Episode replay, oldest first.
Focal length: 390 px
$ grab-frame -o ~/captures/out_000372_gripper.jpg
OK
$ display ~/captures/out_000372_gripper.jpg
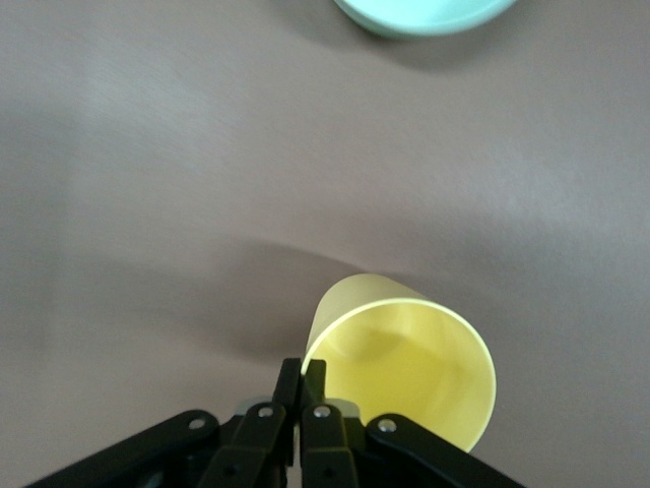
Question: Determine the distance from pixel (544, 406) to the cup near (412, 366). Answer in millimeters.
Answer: 116 millimetres

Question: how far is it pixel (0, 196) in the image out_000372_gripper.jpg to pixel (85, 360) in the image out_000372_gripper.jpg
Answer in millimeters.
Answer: 107 millimetres

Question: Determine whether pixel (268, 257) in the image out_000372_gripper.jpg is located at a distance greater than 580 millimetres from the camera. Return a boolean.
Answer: False

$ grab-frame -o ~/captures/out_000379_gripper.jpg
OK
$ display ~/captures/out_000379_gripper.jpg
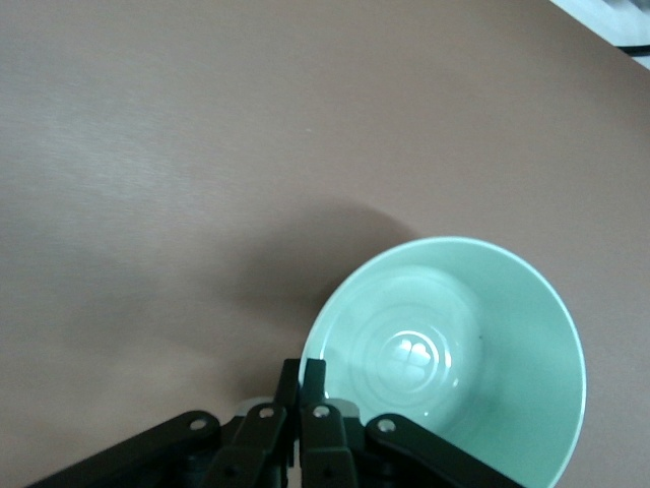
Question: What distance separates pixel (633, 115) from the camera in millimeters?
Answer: 224 millimetres

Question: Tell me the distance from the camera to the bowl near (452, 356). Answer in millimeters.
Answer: 199 millimetres

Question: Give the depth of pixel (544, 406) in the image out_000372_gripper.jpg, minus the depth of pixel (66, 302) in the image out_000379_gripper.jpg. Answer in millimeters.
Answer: 89 millimetres

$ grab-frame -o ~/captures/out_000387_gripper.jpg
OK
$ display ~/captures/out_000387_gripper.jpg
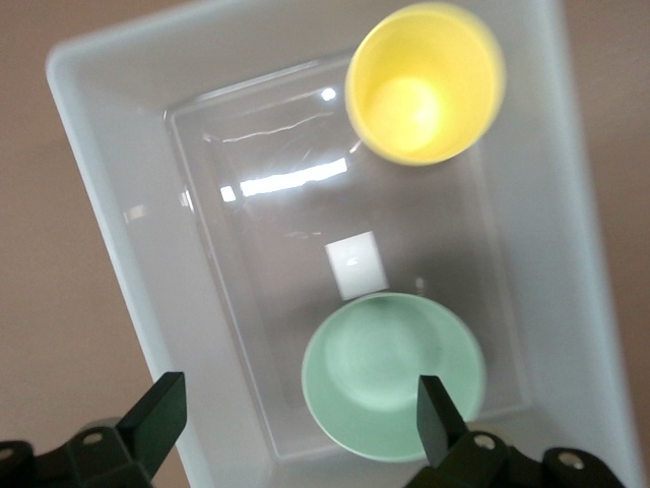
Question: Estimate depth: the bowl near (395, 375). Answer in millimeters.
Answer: 304 millimetres

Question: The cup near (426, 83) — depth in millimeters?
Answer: 273 millimetres

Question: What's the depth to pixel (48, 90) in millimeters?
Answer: 291 millimetres

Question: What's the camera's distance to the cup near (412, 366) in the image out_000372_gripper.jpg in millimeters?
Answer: 218 millimetres

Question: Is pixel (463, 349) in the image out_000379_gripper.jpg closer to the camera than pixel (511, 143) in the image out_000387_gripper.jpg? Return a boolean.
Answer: True

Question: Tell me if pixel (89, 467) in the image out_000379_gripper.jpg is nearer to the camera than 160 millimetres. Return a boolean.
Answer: True

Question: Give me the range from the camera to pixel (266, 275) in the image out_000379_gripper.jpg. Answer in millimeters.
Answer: 190 millimetres

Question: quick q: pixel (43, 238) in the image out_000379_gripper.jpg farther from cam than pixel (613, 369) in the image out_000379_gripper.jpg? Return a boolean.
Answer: False

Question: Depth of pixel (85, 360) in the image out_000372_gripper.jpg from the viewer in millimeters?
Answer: 241 millimetres

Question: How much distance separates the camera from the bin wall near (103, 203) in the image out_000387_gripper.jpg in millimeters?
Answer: 204 millimetres

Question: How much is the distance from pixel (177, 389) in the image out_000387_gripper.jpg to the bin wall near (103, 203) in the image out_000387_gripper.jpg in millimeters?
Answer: 116 millimetres

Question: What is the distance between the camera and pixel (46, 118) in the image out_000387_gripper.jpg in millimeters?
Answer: 294 millimetres

